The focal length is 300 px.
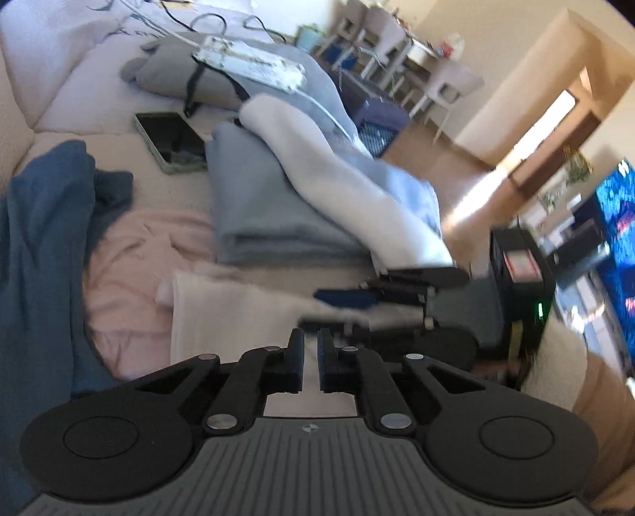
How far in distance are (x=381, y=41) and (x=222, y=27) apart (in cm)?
188.6

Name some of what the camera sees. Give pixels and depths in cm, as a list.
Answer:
- cream cloth (238,314): 22.5 cm

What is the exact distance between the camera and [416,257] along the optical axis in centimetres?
32.7

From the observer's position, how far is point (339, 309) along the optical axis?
0.265 m

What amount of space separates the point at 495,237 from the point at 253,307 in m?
0.195

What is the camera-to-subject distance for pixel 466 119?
98.45 inches

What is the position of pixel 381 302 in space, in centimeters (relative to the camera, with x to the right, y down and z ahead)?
(6.6, 3.4, 26.2)

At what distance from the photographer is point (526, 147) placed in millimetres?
3150

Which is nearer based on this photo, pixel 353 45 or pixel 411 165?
pixel 411 165

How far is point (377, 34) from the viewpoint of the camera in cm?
190.3

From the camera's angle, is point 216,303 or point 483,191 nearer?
point 216,303

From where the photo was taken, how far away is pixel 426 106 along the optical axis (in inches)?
101.22

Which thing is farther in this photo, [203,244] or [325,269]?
[325,269]

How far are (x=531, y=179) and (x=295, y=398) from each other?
5.012 m

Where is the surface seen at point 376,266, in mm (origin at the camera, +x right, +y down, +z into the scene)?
(75, 1, 324)

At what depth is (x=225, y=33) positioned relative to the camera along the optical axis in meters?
0.754

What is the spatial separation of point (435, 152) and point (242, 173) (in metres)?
2.483

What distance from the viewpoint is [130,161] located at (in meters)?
0.281
